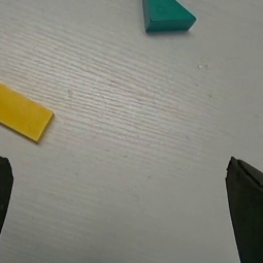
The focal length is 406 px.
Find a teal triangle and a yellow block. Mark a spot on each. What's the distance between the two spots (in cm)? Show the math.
Teal triangle: pixel (165, 7), depth ≈ 29.5 cm
Yellow block: pixel (14, 111), depth ≈ 28.6 cm
Offset across the image ≈ 13.2 cm
Depth offset = 29.5 - 28.6 = 0.9 cm
Total distance = √(offset across the image² + depth offset²) = √(13.2² + 0.9²) = 13.2 cm
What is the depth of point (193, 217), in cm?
30.3
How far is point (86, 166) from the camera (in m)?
0.298
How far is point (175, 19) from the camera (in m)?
0.295
